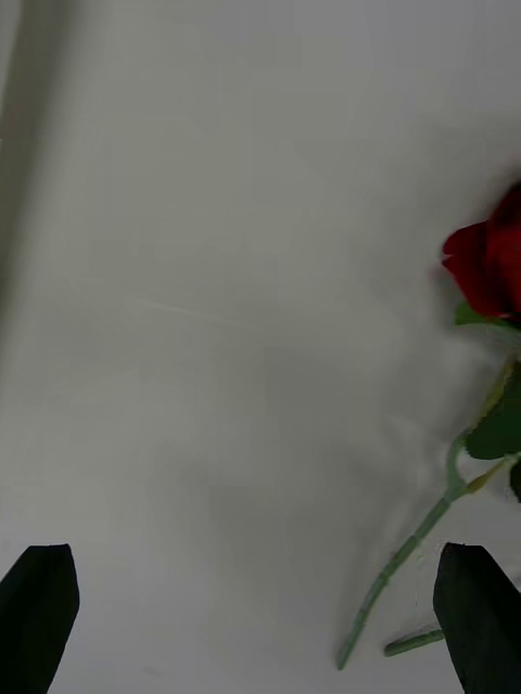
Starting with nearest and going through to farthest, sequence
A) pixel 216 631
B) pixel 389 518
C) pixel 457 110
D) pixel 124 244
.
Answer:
1. pixel 457 110
2. pixel 124 244
3. pixel 389 518
4. pixel 216 631

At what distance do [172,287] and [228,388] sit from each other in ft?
0.178

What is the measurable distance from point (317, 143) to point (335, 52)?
1.19 inches

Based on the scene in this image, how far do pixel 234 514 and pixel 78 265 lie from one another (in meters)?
0.151

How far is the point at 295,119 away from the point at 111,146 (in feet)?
0.242

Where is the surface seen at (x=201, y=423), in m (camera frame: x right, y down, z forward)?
(-0.028, 0.038, 0.213)

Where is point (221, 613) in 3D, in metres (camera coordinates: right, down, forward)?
(-0.023, 0.166, 0.263)

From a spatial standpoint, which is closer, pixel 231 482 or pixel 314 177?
pixel 314 177

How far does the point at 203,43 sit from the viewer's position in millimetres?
153

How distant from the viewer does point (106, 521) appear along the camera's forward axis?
24.3cm

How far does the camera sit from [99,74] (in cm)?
16.0

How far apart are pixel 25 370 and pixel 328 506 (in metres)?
0.170

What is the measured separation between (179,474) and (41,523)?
0.096m

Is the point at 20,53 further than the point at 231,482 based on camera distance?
No

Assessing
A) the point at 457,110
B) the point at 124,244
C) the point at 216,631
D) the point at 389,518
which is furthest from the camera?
the point at 216,631

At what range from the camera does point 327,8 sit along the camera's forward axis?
0.145 m

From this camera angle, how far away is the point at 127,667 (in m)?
0.292

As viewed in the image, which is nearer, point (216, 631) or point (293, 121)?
point (293, 121)

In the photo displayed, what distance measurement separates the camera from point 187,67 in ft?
0.512

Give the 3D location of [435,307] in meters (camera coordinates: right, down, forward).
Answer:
(0.075, -0.017, 0.180)

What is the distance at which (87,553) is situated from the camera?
0.255 m

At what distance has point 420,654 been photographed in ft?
0.848

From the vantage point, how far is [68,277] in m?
0.191
